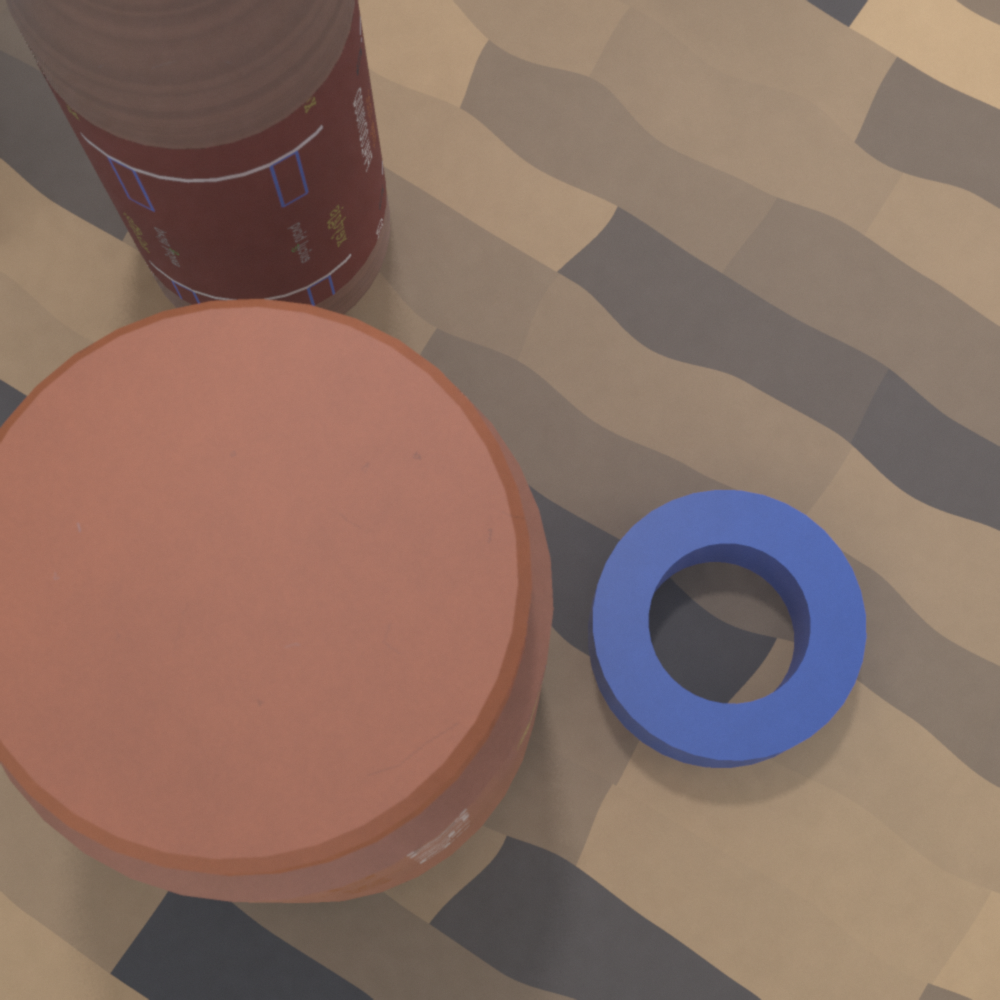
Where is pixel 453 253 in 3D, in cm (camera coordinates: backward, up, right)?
(-37.4, 5.4, -1.0)

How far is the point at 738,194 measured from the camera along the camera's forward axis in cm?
37.7

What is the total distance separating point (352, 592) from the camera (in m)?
0.238

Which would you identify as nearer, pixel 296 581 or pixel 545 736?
pixel 296 581

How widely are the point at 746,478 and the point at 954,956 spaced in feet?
0.345

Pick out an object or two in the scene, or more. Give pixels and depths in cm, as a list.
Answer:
- jar (265,605): 23.8 cm

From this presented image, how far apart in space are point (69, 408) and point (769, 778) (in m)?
0.171

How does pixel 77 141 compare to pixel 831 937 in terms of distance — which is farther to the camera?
pixel 77 141

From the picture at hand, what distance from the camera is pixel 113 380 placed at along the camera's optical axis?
0.804 feet

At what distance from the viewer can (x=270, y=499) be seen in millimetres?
241

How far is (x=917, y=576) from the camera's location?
358 mm

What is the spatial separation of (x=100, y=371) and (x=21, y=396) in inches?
5.08

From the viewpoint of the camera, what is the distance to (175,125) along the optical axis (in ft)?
0.875

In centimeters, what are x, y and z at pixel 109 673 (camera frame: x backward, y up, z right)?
(-23.5, -2.4, -5.4)

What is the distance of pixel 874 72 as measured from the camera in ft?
1.261

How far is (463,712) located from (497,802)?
0.330 feet

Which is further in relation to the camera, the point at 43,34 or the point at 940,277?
the point at 940,277

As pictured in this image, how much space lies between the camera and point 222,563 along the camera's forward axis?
0.239 m
